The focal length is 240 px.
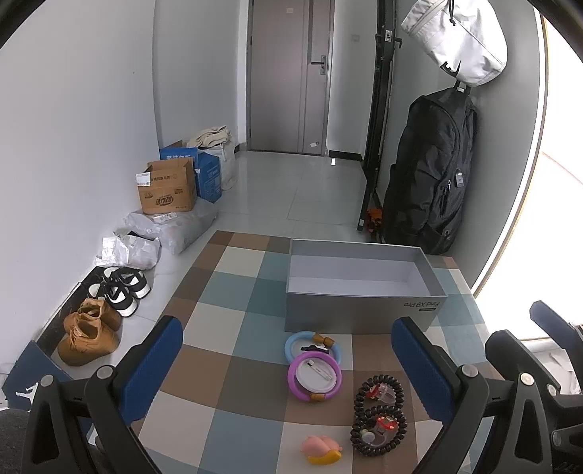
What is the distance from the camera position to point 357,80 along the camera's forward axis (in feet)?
6.458

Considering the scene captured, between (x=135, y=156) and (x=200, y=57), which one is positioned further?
(x=200, y=57)

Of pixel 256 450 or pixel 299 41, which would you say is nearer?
pixel 256 450

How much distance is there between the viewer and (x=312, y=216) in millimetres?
1353

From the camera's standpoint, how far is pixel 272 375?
0.693 feet

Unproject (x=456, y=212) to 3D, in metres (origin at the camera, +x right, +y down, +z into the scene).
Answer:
(0.388, -0.062, 0.478)

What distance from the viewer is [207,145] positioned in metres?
1.334

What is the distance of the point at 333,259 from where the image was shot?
1.045 ft

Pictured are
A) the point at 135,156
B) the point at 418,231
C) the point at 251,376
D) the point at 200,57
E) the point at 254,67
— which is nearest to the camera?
the point at 251,376

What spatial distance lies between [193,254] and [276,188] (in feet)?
2.732

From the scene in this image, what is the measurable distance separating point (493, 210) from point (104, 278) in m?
1.254

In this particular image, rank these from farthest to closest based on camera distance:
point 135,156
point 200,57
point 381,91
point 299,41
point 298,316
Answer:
1. point 299,41
2. point 200,57
3. point 135,156
4. point 381,91
5. point 298,316

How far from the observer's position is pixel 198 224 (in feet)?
3.603

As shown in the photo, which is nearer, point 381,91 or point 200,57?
point 381,91

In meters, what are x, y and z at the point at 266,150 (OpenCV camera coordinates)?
(-0.270, -0.937, 2.532)

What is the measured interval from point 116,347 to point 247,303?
654mm

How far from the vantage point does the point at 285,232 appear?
1.202 metres

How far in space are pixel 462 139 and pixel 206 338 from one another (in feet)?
1.907

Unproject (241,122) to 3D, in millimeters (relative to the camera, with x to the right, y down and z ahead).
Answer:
(-521, -1214, 2348)

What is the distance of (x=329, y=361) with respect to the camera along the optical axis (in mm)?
210

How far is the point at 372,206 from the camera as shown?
1.340 meters

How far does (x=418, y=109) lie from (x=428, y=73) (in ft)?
1.385

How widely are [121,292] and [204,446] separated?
29.42 inches
